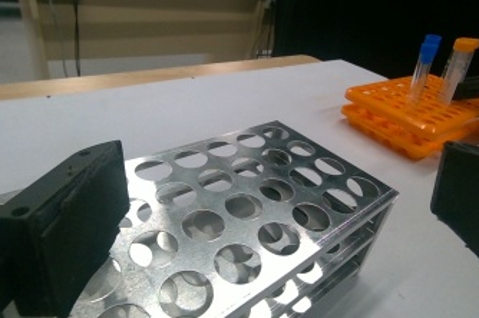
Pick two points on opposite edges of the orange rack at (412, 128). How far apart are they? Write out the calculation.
Physical size ≈ 14.8 cm
Edge pixels: (356, 86), (464, 135)
Apparent size = √((464 - 356)² + (135 - 86)²) = 119 px
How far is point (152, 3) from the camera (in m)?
1.518
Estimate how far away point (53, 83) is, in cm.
44.9
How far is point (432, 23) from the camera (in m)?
1.082
